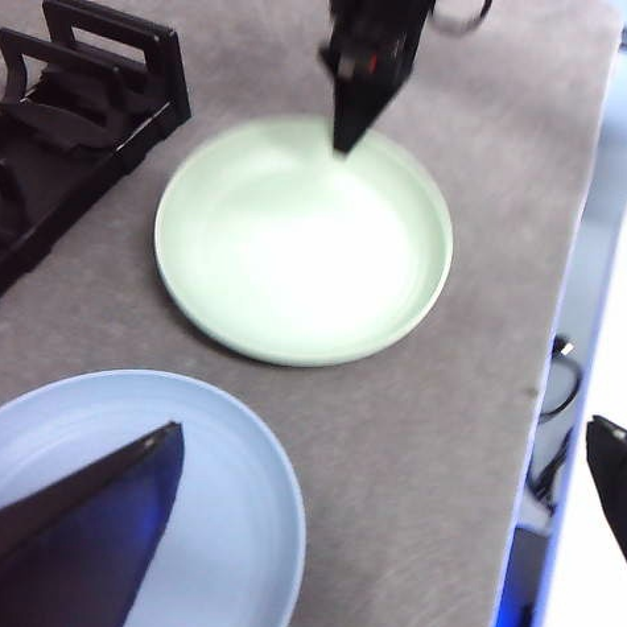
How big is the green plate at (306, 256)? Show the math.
Actual size ≈ 21.1 cm
Edge pixels: (160, 206), (445, 277)
Size in pixels = √((445 - 160)² + (277 - 206)²) = 294 px
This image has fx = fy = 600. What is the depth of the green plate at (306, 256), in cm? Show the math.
Depth = focal length × actual size / size in pixels = 600 × 21.1 / 294 = 43.1 cm
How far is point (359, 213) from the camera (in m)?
0.48
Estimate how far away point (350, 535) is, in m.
0.33
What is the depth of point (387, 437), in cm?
37.0
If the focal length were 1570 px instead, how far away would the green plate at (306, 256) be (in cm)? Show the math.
Depth = focal length × actual size / size in pixels = 1570 × 21.1 / 294 = 112.7 cm
